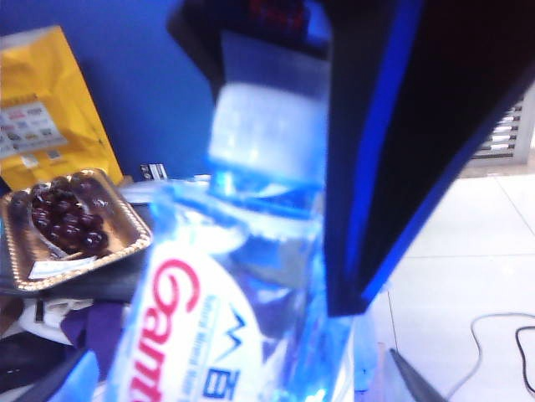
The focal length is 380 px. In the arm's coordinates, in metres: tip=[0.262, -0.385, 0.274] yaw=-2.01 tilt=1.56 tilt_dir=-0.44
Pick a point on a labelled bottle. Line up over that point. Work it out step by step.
Labelled bottle: pixel (226, 302)
Where the gripper would land: (237, 354)
Error right in the image ≈ 0.008 m, after correcting for the viewing angle (in raw pixels, the point is left of the landing spot)
Error up in the image ≈ -0.012 m, after correcting for the viewing angle (in raw pixels, the point is above the landing spot)
Image right, in the arm's axes = (cos(yaw), sin(yaw)) = (cos(-2.01), sin(-2.01)) = (-0.425, -0.905)
Image up, in the arm's axes = (-sin(yaw), cos(yaw)) = (0.905, -0.425)
Move = error right * image right + error up * image up = 0.008 * (-0.425, -0.905) + (-0.012) * (0.905, -0.425) = (-0.014, -0.002) m
Target = tip + move = (0.262, -0.385) + (-0.014, -0.002) = (0.248, -0.387) m
Length of the move = sqrt((-0.014)^2 + (-0.002)^2) = 0.014 m
Lined up before the move (within 0.02 m)? 0.014 < 0.02, so yes
